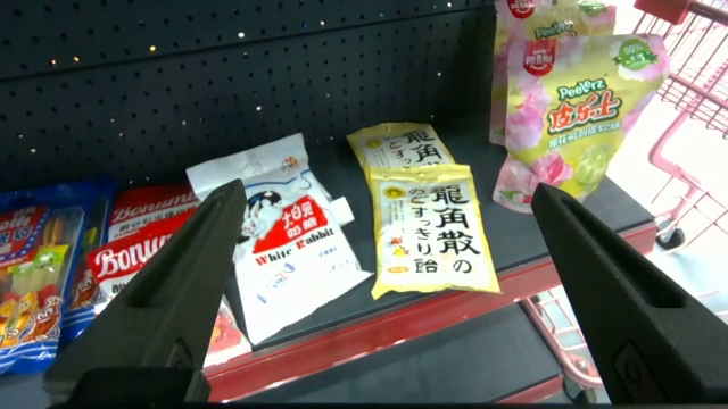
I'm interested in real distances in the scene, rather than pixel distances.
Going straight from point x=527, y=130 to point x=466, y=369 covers 0.50 metres.
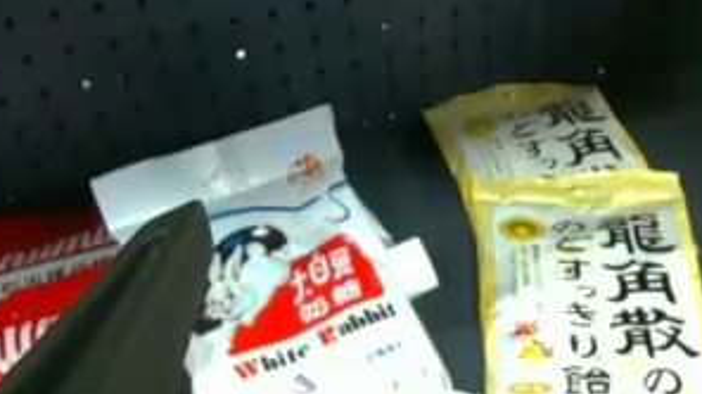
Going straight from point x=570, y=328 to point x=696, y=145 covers 0.21 metres.
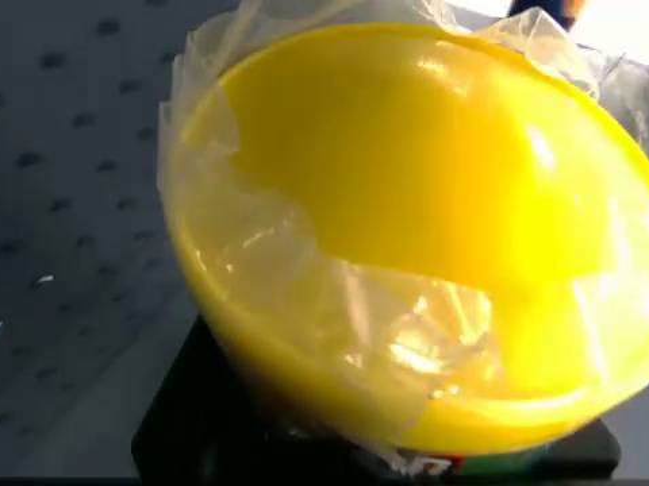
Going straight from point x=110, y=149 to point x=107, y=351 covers 0.11 metres.
